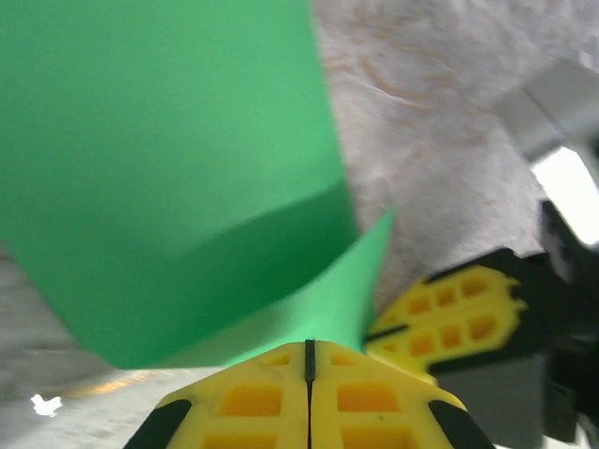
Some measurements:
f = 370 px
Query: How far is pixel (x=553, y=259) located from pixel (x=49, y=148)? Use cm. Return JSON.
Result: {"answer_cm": 16.3}
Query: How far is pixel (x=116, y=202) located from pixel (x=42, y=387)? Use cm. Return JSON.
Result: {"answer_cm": 4.6}
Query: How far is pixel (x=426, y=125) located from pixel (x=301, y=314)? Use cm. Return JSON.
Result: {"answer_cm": 9.9}
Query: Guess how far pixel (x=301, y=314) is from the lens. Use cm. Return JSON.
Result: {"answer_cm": 13.3}
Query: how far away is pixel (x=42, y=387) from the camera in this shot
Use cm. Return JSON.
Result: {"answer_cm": 8.4}
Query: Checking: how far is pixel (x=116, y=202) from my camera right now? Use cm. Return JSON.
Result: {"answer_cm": 8.7}
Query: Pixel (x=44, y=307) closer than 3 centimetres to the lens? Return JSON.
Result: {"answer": false}
